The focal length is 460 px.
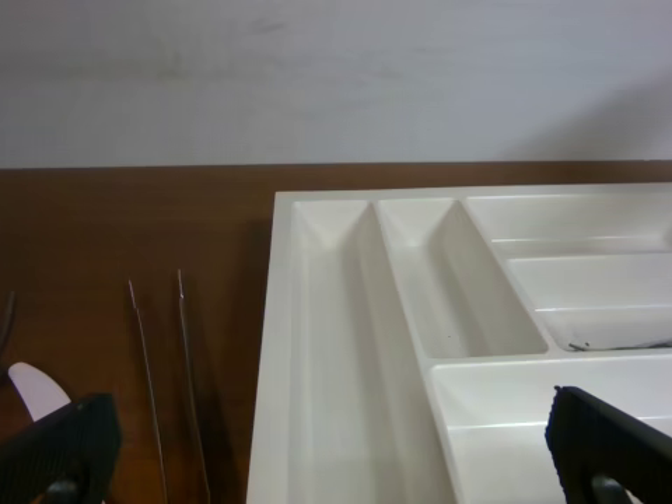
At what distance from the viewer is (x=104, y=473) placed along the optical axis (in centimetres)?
9.0

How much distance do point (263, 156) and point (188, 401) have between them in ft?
1.280

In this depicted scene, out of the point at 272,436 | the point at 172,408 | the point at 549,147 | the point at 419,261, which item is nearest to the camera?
the point at 272,436

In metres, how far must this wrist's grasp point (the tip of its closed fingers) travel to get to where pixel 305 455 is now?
0.188

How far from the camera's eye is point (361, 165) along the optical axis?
0.607 m

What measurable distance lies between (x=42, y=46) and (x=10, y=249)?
0.258 metres

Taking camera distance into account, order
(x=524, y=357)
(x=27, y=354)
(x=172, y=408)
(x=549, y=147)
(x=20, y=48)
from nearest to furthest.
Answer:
(x=524, y=357)
(x=172, y=408)
(x=27, y=354)
(x=20, y=48)
(x=549, y=147)

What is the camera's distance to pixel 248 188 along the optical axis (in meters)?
0.548

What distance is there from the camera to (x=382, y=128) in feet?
1.952

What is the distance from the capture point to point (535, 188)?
0.432 metres

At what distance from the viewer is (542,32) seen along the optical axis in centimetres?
53.8

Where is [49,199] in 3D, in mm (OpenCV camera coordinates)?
(-332, -61, 525)

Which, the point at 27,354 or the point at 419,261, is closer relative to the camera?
the point at 27,354

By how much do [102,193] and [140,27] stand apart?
0.198 m

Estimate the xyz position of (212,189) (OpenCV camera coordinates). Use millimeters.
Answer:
(-149, -75, 547)

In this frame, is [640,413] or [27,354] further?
[27,354]

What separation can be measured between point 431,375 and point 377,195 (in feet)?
0.684

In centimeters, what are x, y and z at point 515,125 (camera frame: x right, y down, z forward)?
(23.8, -16.8, 59.8)

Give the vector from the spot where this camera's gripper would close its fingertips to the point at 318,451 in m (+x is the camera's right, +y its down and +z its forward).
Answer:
(-0.010, 0.083, 0.170)

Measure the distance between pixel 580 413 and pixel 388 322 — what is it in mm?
257

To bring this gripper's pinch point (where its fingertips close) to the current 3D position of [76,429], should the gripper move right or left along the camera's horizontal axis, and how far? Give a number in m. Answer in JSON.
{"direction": "left", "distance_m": 0.046}

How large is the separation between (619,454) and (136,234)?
0.464 meters

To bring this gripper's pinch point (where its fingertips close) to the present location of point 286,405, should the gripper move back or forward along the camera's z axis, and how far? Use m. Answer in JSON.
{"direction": "forward", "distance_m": 0.140}

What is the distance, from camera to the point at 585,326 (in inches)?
13.68

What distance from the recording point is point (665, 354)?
0.848 ft

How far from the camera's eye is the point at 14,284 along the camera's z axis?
1.287ft
